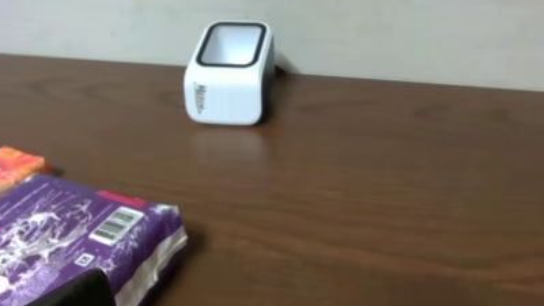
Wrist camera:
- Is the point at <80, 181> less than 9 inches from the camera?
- no
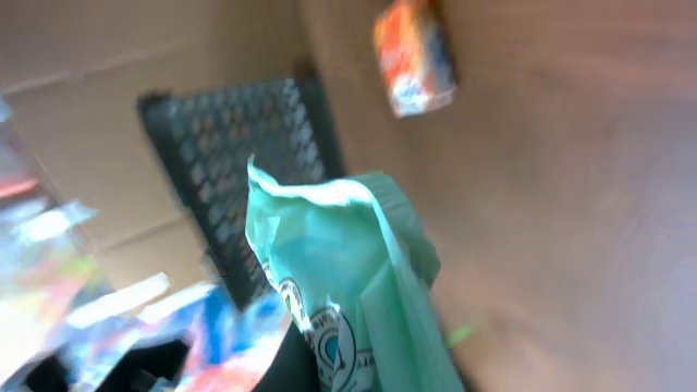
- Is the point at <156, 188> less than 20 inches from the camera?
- no
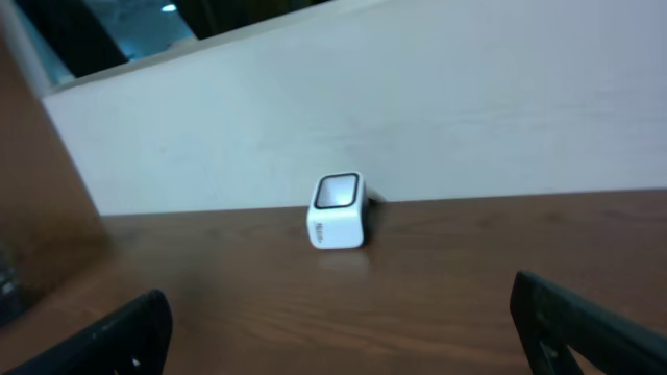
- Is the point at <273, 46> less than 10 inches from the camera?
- no
